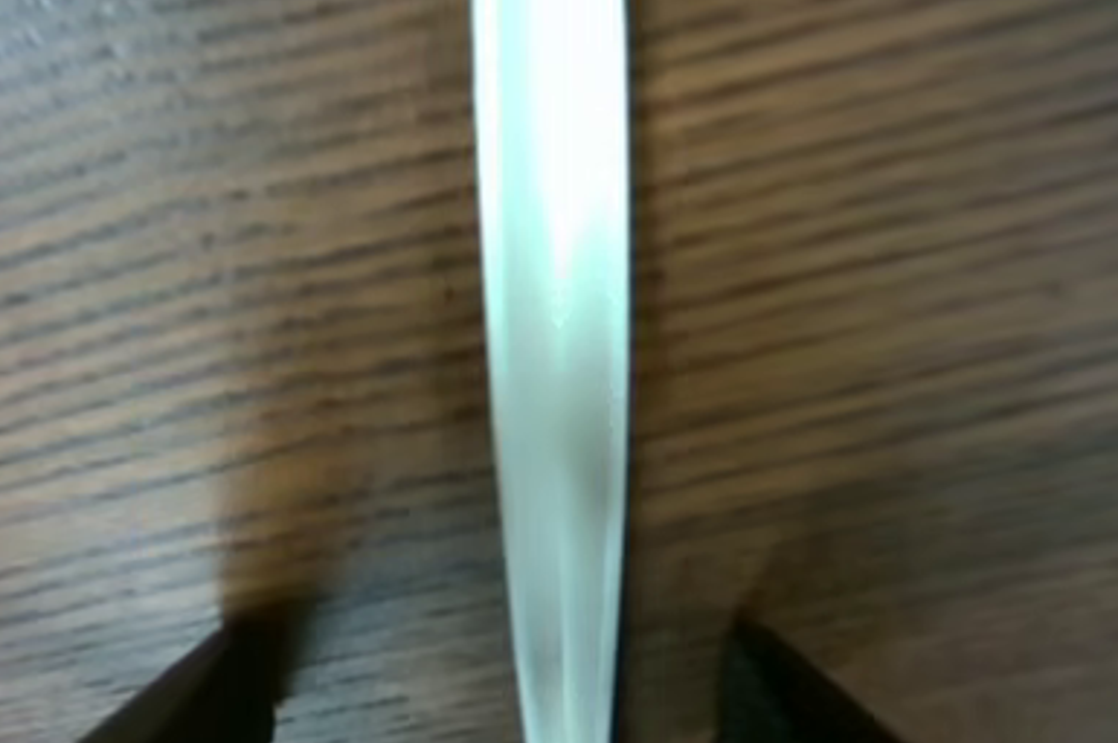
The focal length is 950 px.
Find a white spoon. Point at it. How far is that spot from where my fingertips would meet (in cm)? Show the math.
Where the fingertips would meet: at (492, 671), depth: about 9.5 cm
White spoon: at (576, 465), depth: about 8.3 cm
Ahead = object depth - fingertip depth = 8.3 - 9.5 = -1.2 cm
Right of the fingertips: about 0.7 cm
Down from the fingertips: about -2.3 cm
Total distance = sqrt(ahead^2 + right^2 + down^2) = sqrt((-1.2)^2 + 0.7^2 + (-2.3)^2) = 2.7 cm
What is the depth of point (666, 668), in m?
0.097
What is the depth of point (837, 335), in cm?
8.0
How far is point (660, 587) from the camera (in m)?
0.092
